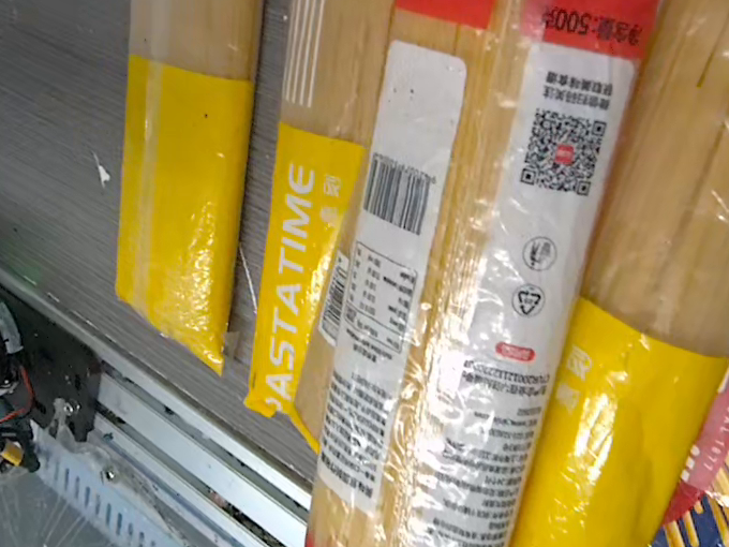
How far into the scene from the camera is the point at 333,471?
29.1 centimetres

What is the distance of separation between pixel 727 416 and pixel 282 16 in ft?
0.85

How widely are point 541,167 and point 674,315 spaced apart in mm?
65

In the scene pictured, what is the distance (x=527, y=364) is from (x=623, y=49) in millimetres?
99

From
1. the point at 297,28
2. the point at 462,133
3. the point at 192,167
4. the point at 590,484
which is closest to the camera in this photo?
the point at 462,133

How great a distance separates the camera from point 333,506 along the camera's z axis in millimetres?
293

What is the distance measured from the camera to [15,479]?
57.1 cm

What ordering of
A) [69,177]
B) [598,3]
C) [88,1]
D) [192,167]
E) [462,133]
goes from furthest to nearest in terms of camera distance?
[69,177] → [88,1] → [192,167] → [462,133] → [598,3]

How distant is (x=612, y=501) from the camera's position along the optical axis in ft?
0.86

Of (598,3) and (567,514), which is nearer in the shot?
(598,3)

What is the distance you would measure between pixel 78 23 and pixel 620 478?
38.9cm

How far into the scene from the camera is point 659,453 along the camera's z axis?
0.834 ft

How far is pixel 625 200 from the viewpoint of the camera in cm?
23.3

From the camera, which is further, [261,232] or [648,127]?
[261,232]

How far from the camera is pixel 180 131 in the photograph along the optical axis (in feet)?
1.24

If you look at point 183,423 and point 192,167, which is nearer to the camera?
point 192,167

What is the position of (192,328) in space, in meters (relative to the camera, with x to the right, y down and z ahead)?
(-0.096, 0.027, 0.413)

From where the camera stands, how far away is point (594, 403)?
0.828ft

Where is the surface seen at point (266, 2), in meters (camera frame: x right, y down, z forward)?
(-0.051, -0.131, 0.362)

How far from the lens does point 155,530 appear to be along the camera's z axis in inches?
19.43

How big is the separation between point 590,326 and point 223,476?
28.0 centimetres

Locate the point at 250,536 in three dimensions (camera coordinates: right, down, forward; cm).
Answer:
(-6.8, 14.4, 45.2)
